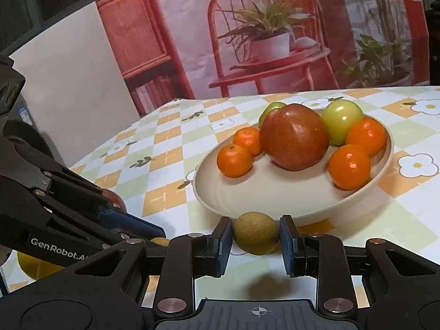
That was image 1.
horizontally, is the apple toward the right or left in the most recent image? right
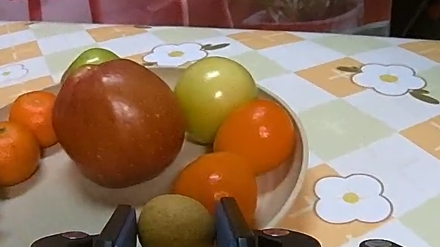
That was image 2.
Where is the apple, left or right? left
